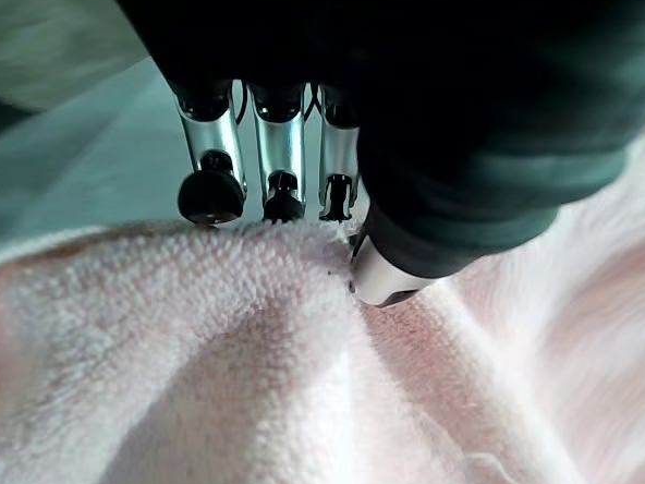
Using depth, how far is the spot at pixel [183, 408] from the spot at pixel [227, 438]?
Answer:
2.0 cm
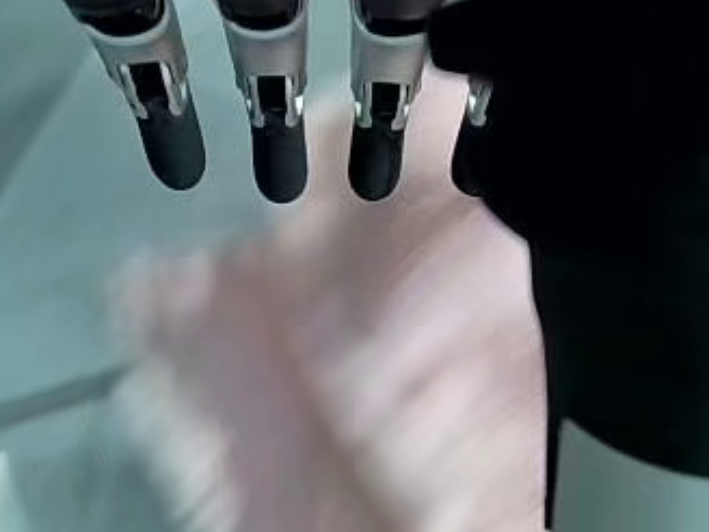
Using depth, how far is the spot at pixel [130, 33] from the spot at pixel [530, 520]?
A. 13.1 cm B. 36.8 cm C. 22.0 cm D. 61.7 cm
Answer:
C
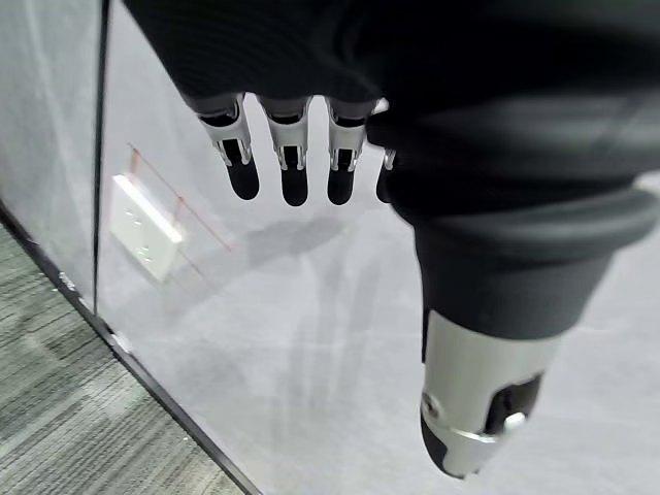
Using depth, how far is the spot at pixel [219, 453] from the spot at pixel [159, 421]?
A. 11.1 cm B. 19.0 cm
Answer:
A
